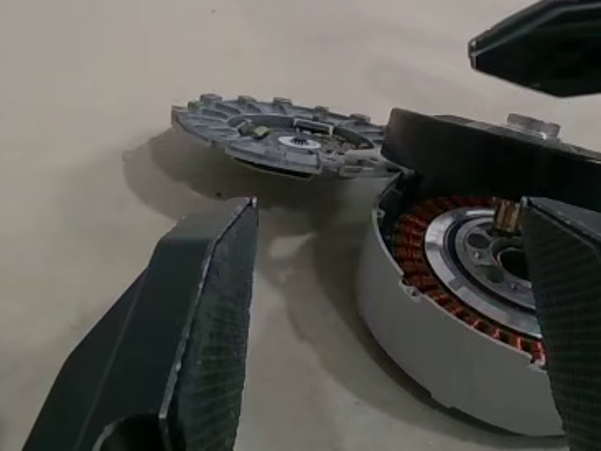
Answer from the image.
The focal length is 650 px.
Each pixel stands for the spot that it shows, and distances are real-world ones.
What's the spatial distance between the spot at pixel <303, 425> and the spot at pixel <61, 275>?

Approximately 3.0 inches

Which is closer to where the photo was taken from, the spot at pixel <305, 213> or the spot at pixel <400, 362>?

The spot at pixel <400, 362>

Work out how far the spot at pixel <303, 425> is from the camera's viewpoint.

Approximately 5.9 inches

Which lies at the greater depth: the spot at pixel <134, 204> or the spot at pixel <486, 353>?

The spot at pixel <134, 204>

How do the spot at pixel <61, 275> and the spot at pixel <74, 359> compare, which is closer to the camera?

The spot at pixel <74, 359>

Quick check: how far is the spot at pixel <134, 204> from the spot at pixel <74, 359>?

Approximately 5.8 inches

